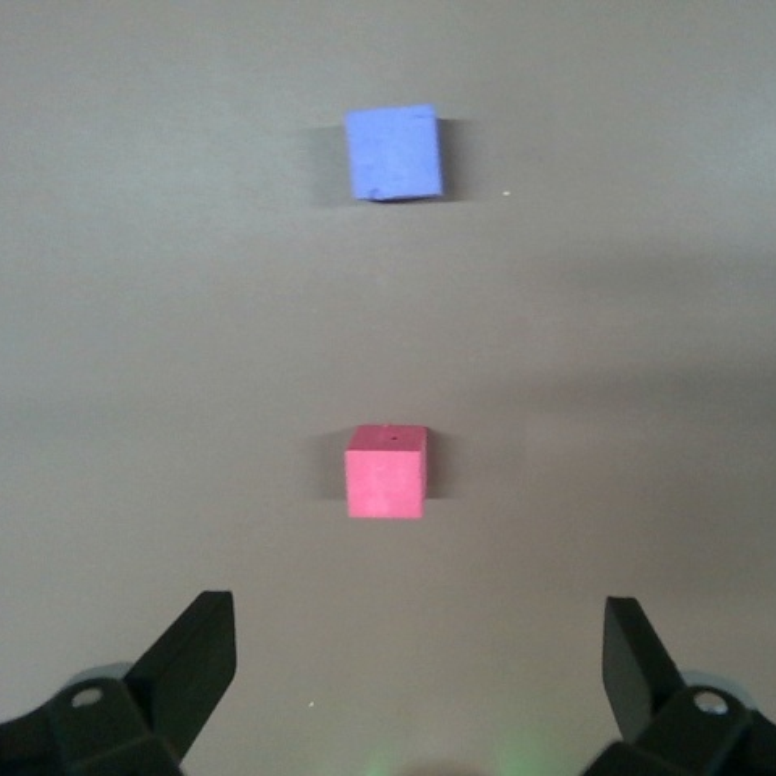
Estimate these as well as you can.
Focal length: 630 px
1. Edge to edge, how wide is the pinkish-red cube @ <383, 453>?
64mm.
2. I'd like to know the width of the purple-blue cube @ <392, 141>.
62mm.
3. Distance, the purple-blue cube @ <392, 141> to the pinkish-red cube @ <383, 453>?
232mm.
4. Which is nearer to us in this shot, the purple-blue cube @ <392, 141> or the pinkish-red cube @ <383, 453>?
The purple-blue cube.
